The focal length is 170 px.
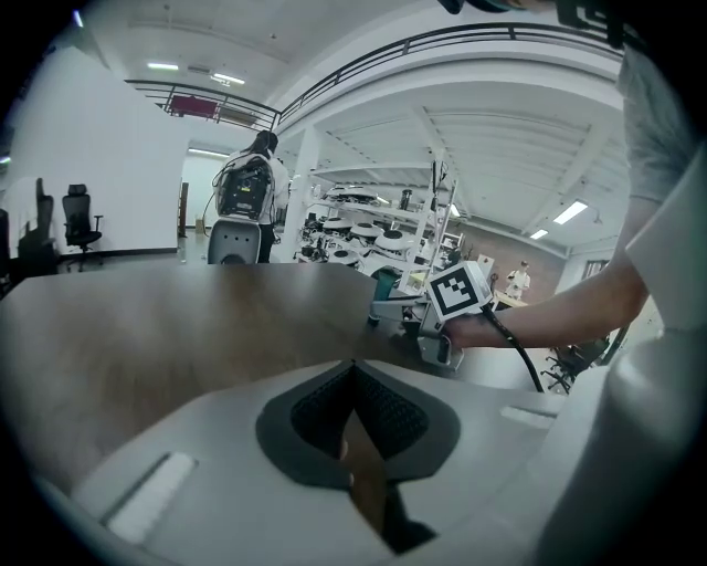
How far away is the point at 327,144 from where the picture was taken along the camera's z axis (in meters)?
2.967

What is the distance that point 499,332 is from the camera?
18.3cm

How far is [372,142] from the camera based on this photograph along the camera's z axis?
260.1 cm

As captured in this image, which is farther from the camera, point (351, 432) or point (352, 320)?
point (352, 320)

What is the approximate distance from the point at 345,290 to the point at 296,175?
2.617m

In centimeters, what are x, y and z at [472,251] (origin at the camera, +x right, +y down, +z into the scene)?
(390.9, -92.8, 473.7)

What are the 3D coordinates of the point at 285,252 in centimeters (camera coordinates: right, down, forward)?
(-112.3, -45.9, 267.6)

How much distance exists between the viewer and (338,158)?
3.714 meters

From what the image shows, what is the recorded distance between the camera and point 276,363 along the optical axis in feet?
0.628

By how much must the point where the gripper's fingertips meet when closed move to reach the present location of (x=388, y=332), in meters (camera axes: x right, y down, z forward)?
(0.064, 0.052, 0.214)

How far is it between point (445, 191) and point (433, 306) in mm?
1795

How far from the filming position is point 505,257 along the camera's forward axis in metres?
4.010

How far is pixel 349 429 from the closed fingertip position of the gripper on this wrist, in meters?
0.101

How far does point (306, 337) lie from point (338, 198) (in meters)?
1.887

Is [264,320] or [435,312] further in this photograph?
[264,320]

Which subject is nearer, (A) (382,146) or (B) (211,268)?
(B) (211,268)

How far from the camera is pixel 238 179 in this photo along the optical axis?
82.7 cm

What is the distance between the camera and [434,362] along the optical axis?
0.755 feet

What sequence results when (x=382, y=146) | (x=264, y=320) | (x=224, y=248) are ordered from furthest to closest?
(x=382, y=146), (x=224, y=248), (x=264, y=320)

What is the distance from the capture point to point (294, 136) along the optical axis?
2.447 meters

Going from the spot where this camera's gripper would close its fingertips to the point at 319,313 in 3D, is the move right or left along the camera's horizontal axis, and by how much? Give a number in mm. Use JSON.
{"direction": "left", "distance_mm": 74}

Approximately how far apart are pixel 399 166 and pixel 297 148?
3.295m

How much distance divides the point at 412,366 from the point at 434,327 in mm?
77

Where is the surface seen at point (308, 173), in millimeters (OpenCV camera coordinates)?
(-646, -1582, 2184)

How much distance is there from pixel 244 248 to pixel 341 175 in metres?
1.646

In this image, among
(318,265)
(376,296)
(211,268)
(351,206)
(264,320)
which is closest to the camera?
(264,320)

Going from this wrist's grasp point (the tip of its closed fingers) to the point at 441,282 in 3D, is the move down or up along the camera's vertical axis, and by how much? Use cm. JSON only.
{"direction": "up", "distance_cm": 5.0}
